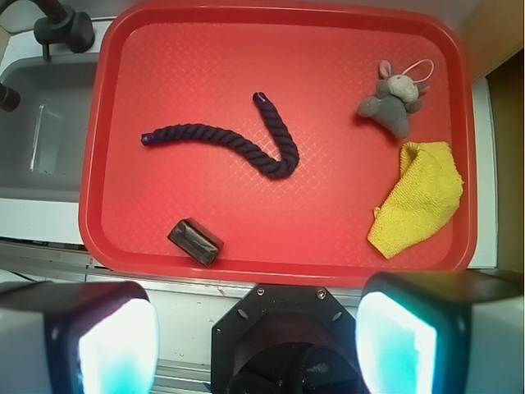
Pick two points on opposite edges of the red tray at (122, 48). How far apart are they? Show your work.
Real size ≈ 41.8 cm
Edge pixels: (88, 133), (474, 151)
Size in pixels = sqrt((474 - 88)^2 + (151 - 133)^2) = 386 px
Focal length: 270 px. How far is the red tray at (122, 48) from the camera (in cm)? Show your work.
Depth = focal length * real size / size in pixels = 270 * 41.8 / 386 = 29.2 cm
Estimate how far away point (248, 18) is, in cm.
30.4
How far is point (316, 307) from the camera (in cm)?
26.7
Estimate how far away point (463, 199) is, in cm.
27.1
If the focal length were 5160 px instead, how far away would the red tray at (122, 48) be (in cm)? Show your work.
Depth = focal length * real size / size in pixels = 5160 * 41.8 / 386 = 558.8 cm
